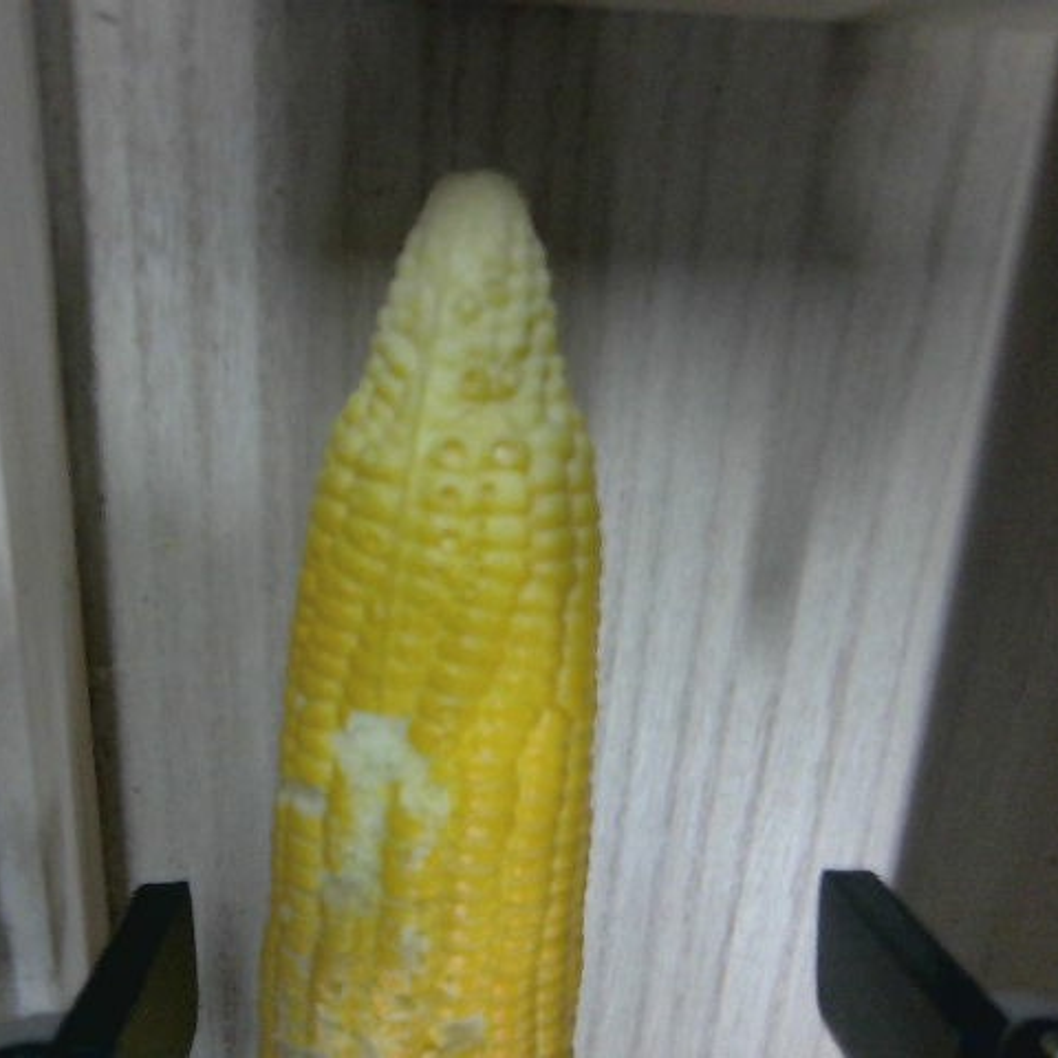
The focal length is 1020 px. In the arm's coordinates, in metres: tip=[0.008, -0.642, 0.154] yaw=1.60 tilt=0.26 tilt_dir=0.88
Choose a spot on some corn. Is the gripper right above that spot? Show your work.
Corn: at (435, 706)
Spot straight below the gripper: (458, 810)
Gap right in the picture: about -0.017 m
Gap up in the picture: about 0.053 m
Picture right, in the arm's axes = (cos(yaw), sin(yaw)) = (cos(1.60), sin(1.60)) = (-0.029, 1.000)
Picture up, in the arm's axes = (-sin(yaw), cos(yaw)) = (-1.000, -0.029)
Move = gap right * picture right + gap up * picture up = -0.017 * (-0.029, 1.000) + 0.053 * (-1.000, -0.029) = (-0.053, -0.019) m
New position = tip + move = (0.008, -0.642) + (-0.053, -0.019) = (-0.045, -0.661) m
Length of the move = sqrt((-0.053)^2 + (-0.019)^2) = 0.056 m
Lined up (within 0.02 m)? 0.056 >= 0.02, so no
